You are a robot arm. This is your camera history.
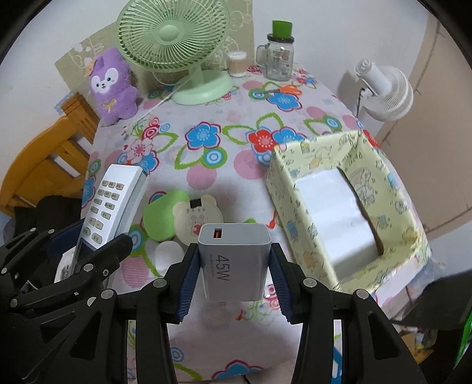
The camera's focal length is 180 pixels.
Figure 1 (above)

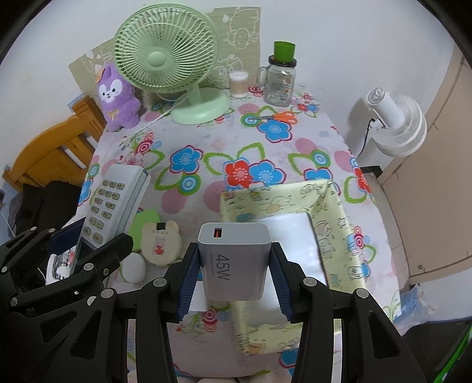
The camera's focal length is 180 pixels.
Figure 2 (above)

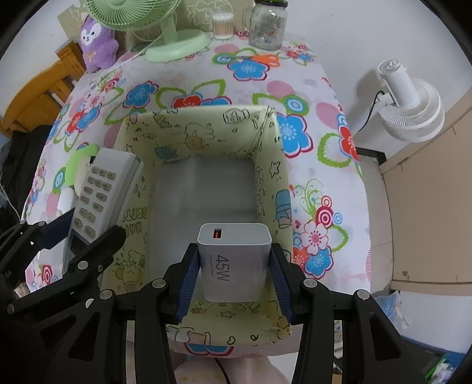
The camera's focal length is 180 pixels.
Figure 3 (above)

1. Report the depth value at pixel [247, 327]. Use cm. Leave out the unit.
11.4
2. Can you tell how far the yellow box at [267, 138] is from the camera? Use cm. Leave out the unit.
15.3
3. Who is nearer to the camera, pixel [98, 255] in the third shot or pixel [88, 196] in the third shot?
pixel [98, 255] in the third shot
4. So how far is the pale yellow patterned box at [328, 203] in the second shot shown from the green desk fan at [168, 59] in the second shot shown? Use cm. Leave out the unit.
35.5
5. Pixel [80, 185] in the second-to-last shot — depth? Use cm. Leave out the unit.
70.6
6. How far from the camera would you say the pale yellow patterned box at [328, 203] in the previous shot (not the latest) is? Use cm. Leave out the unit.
22.6
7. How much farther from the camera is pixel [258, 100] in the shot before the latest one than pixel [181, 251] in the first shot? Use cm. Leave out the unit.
22.3
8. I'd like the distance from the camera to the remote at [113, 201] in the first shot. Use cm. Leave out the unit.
11.7
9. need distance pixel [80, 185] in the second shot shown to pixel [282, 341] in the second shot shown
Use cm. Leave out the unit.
106.8
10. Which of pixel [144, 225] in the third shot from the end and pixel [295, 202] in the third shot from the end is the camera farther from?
pixel [144, 225] in the third shot from the end
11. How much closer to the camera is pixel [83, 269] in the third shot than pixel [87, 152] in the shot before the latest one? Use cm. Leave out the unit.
49.4
